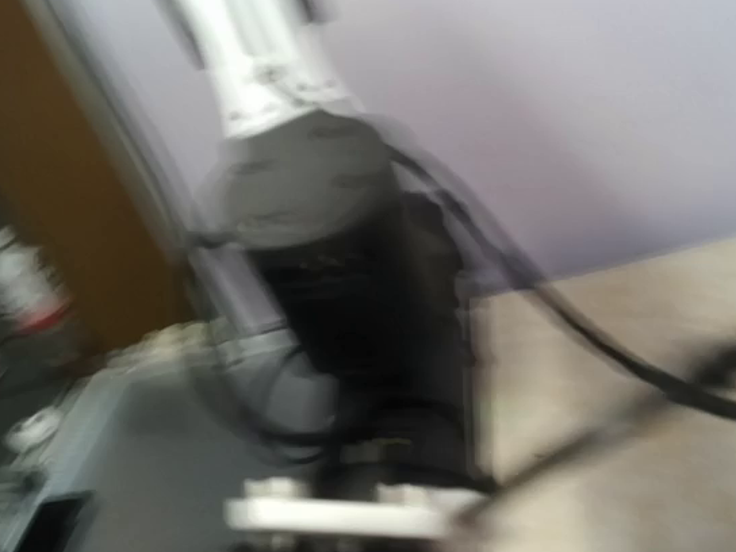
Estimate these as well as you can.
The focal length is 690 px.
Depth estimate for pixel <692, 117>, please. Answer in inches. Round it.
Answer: about 25 in
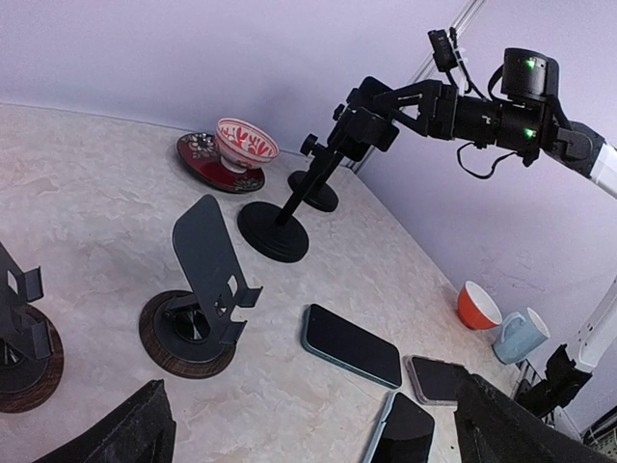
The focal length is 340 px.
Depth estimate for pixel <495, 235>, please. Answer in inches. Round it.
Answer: about 30 in
